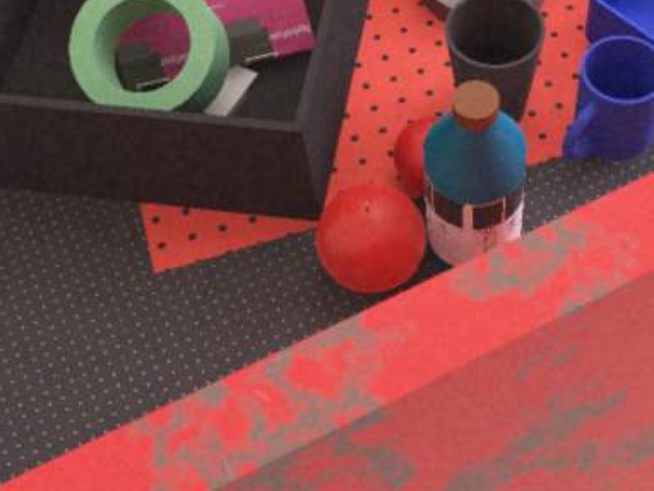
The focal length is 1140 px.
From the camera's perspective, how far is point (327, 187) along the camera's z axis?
2.927ft

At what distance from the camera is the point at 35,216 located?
0.91m

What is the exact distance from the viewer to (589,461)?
0.33m

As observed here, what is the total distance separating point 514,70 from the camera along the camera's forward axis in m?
0.82

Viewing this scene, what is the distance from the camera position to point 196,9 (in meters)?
0.86

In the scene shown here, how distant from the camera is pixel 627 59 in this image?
865 mm

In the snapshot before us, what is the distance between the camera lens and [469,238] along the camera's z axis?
790 millimetres
